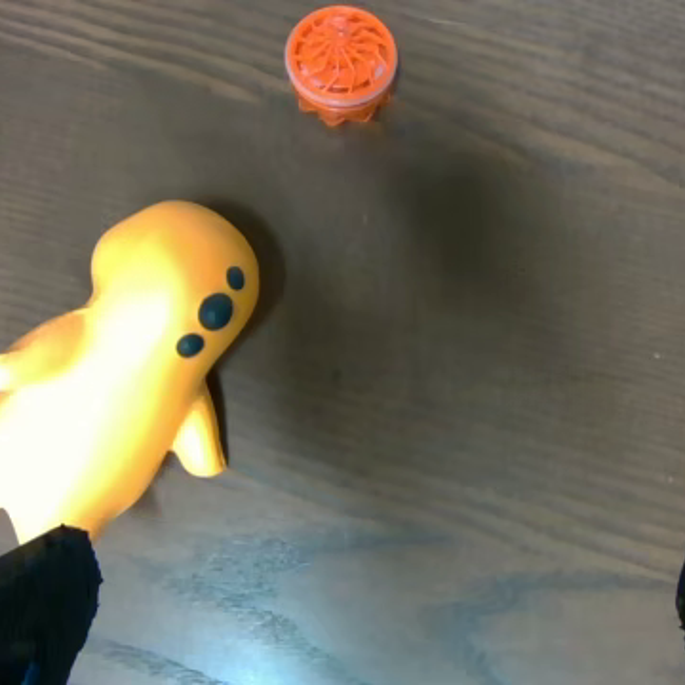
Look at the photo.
1. In which lateral direction, left or right, does the orange round toy @ (339, 44) sit relative to the gripper?
a. left b. right
a
2. How far to go forward till I'm level with the orange round toy @ (339, 44)?
a. 414mm b. 143mm c. 243mm
c
3. To aim the TCP right at the orange round toy @ (339, 44), is that up or down in the image?
a. up b. down
a
